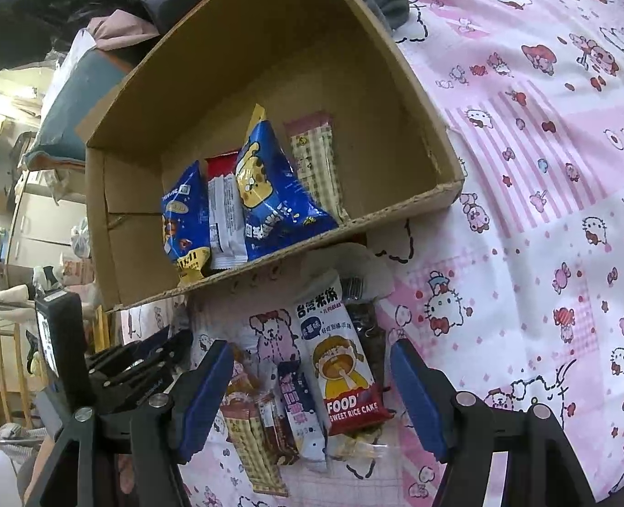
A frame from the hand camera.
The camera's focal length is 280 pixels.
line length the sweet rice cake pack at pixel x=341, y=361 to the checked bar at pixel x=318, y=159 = 13.7cm
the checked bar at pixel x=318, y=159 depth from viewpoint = 19.5cm
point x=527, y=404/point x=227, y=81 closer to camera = Point x=527, y=404
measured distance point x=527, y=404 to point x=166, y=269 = 33.8cm
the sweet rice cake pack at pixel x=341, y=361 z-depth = 15.8cm
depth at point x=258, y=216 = 17.7cm
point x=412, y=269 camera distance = 17.3cm
